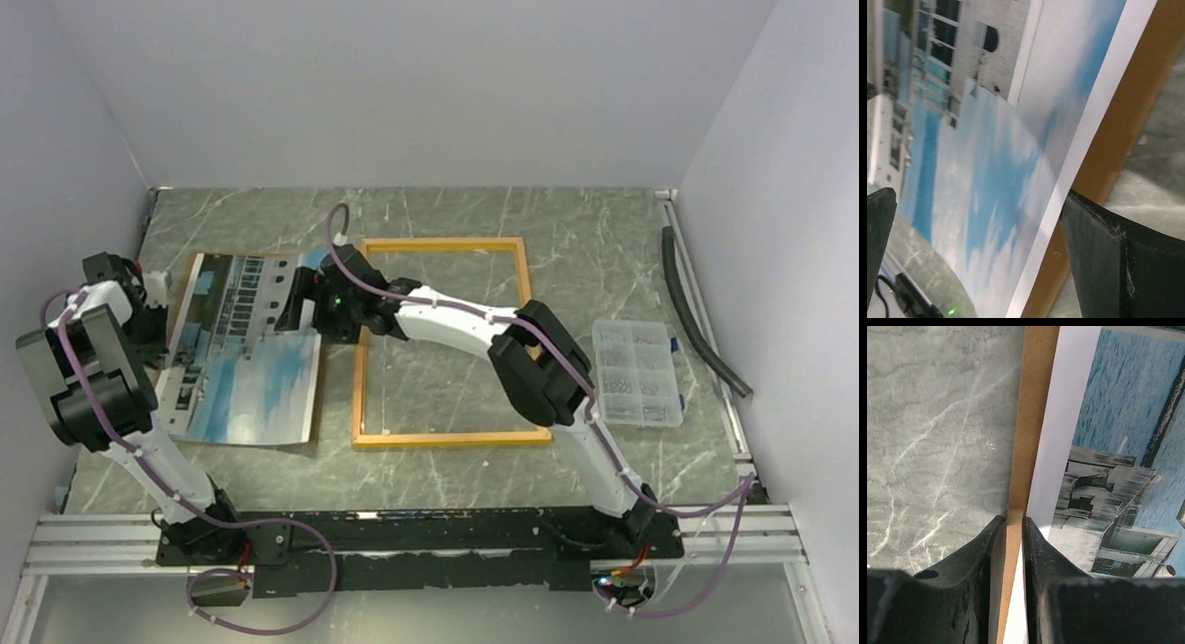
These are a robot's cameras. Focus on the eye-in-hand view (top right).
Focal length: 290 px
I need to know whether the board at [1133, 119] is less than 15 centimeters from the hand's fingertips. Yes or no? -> yes
